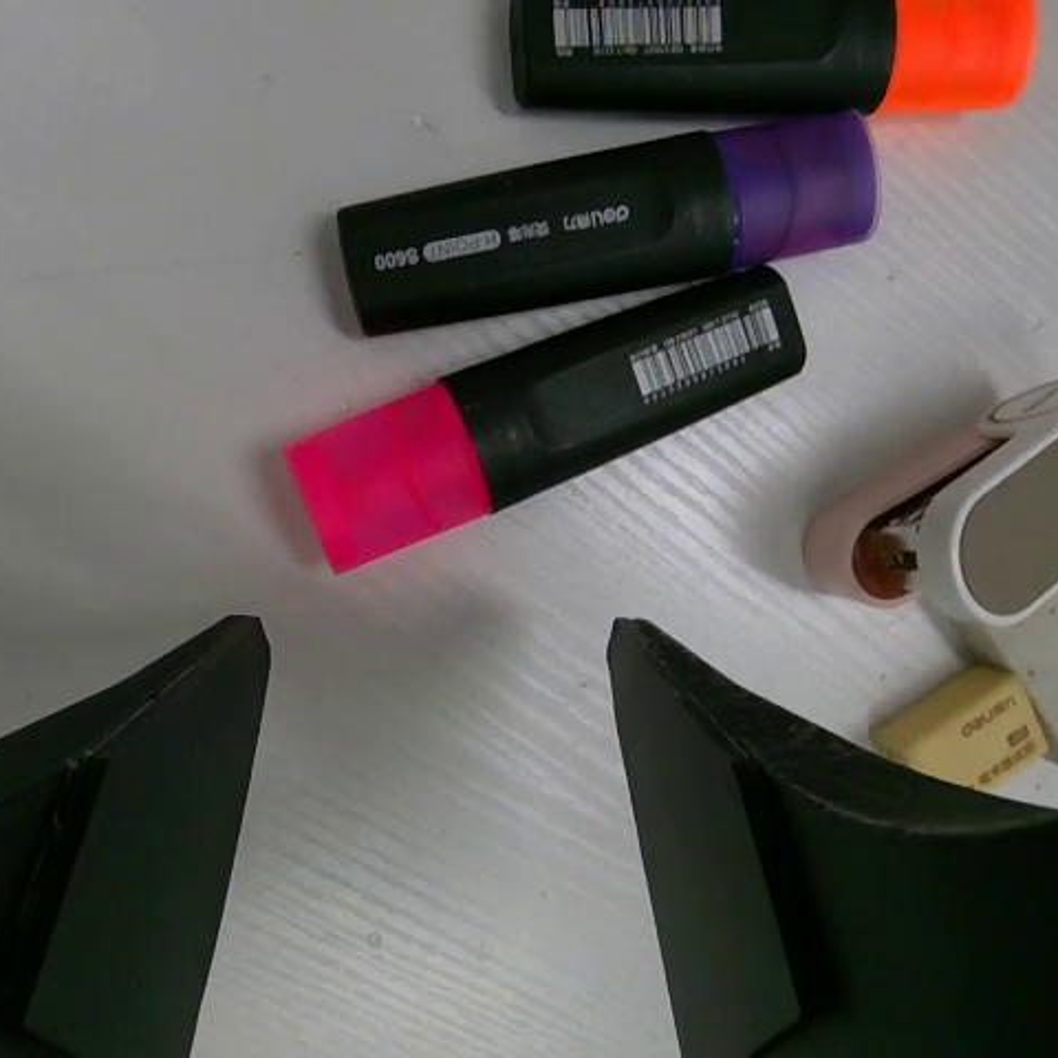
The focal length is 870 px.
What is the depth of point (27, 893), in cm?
7.2
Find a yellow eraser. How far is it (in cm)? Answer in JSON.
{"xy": [975, 732], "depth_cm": 18.8}
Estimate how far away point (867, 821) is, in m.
0.06
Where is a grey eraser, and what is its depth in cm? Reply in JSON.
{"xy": [1048, 651], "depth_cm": 19.0}
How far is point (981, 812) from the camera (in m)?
0.07
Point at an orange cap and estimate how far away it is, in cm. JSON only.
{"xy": [964, 54], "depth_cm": 16.7}
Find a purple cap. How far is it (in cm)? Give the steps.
Pixel: (803, 177)
Opposite edges: (790, 123), (810, 251)
Apparent size = √((810 − 790)² + (251 − 123)²) = 130 px
Real size ≈ 2.4 cm
Distance = focal length × real size ÷ apparent size = 870 × 2.4 ÷ 130 = 16.1 cm
